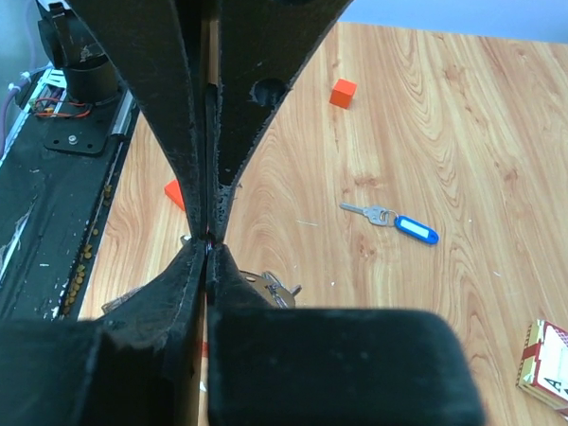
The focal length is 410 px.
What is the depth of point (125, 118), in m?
0.504
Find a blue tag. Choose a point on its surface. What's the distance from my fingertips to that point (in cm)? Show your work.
Where the fingertips would meet: pixel (207, 250), depth ≈ 14.9 cm
Blue tag: pixel (418, 231), depth ≈ 43.1 cm
Ahead = object depth − fingertip depth = 43.1 − 14.9 = 28.2 cm
Right of the fingertips ≈ 21.3 cm
Down from the fingertips ≈ 1.4 cm
Distance = √(ahead² + right² + down²) = √(28.2² + 21.3² + 1.4²) = 35.4 cm
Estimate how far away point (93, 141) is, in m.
0.480
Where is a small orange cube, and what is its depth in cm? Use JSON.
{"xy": [344, 90], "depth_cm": 52.8}
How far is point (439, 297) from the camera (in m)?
0.399
